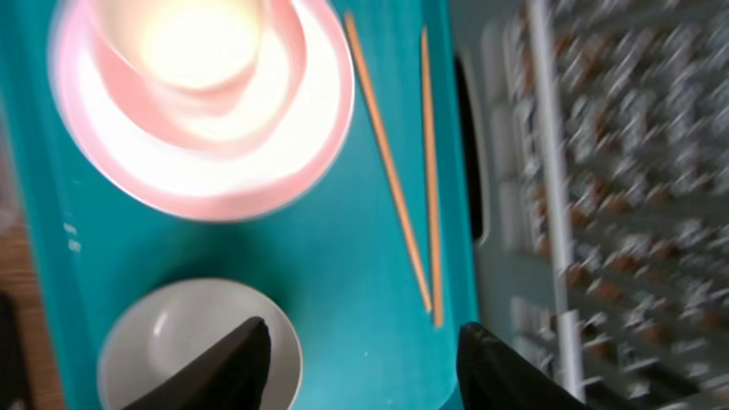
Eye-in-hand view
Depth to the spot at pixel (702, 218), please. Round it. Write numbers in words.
Thirty-five centimetres
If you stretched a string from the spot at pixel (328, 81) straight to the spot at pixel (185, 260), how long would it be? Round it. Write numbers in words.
Seventeen centimetres
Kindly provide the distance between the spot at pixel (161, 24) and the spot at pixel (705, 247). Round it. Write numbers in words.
Forty-seven centimetres
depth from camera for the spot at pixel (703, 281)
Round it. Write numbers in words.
Thirty-four centimetres
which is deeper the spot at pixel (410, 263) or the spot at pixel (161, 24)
The spot at pixel (410, 263)
